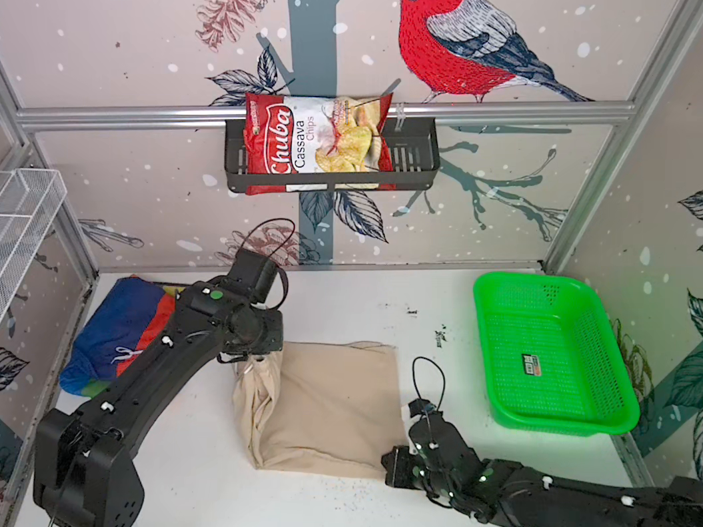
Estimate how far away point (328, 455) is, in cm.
89.2
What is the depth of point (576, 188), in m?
1.115
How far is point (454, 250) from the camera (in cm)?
126.9
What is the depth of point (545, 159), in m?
1.073
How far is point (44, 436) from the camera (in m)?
0.460
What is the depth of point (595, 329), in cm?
102.8
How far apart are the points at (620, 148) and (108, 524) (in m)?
1.144
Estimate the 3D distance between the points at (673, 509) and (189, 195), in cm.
102.5
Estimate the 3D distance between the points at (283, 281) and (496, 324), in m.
0.656
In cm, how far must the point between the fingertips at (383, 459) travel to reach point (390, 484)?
11.0
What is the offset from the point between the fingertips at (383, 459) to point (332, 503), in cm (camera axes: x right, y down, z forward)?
-9.6, 7.1, -2.3
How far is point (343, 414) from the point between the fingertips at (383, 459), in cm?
12.3
